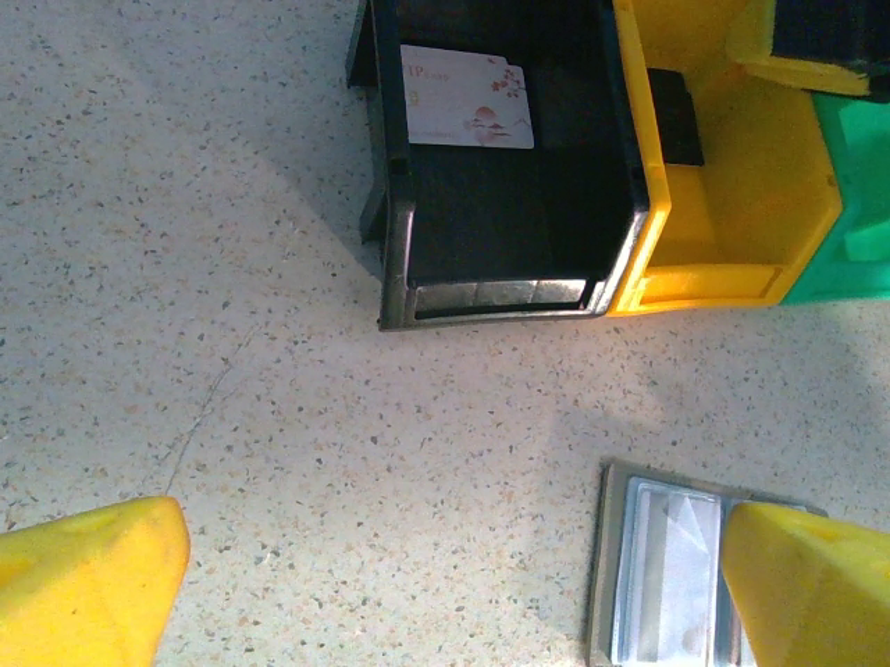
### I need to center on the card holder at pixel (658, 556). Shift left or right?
right

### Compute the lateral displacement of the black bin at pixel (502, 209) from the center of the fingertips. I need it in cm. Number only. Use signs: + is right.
2.7

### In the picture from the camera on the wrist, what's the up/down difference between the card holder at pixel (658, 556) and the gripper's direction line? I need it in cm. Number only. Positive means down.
16.6

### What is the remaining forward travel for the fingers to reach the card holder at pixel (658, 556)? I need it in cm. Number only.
13.8

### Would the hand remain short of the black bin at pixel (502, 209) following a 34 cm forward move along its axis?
No.

